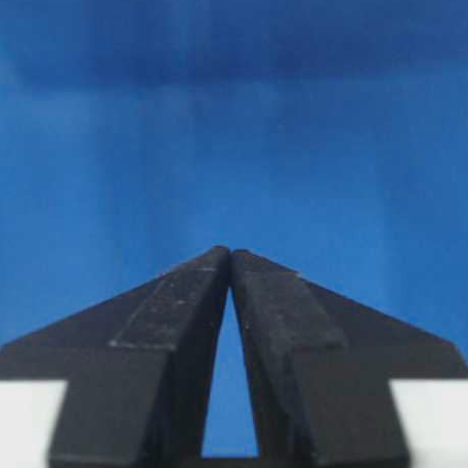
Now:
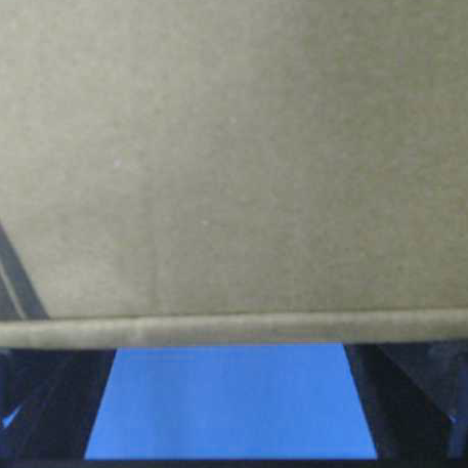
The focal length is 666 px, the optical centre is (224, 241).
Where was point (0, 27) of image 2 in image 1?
out of view
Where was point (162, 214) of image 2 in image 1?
out of view
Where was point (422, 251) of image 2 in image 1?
out of view
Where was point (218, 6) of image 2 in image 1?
out of view
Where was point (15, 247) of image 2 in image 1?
out of view
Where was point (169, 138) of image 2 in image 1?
out of view
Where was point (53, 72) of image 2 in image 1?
out of view
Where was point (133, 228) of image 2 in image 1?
out of view
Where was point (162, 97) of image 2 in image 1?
out of view
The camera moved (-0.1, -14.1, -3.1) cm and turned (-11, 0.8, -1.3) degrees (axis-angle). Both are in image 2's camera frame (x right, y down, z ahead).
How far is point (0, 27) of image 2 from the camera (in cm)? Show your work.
In image 1: out of view, so can't triangulate
Depth ≈ 7.8 cm
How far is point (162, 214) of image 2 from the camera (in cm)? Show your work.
In image 1: out of view, so can't triangulate
Depth ≈ 9.1 cm
